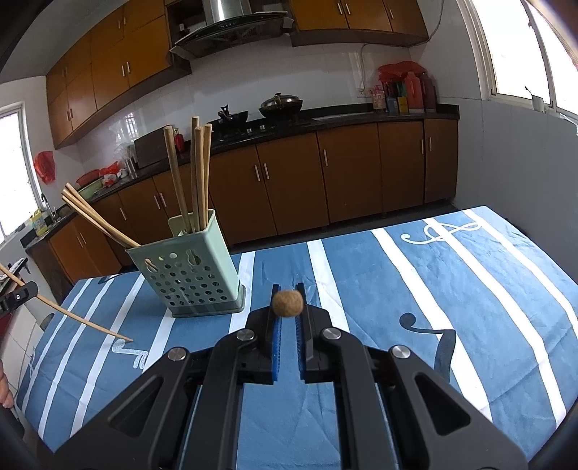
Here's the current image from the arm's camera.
Q1. Range to the surface at <395, 158>?
A1. 1.4 meters.

Q2. The surface at <291, 58> from the surface at <395, 158>, distance?
A2. 1.2 meters.

Q3. How far is the surface at <291, 58> from me, looking through this camera?
A3. 1.4 meters.

Q4. The surface at <267, 96> and the surface at <149, 247>: which one is nearer to the camera?
A4. The surface at <149, 247>.

Q5. Give me the direct distance from the surface at <343, 204> to the surface at <232, 78>.
A5. 1.4 meters.

Q6. What is the depth value of the surface at <232, 78>?
A6. 1.5 meters.

Q7. the surface at <457, 277> vs the surface at <343, 204>, which is further away
A7. The surface at <343, 204>.

Q8. Estimate the true distance between the surface at <149, 247> and the surface at <457, 277>.
A8. 0.4 meters.

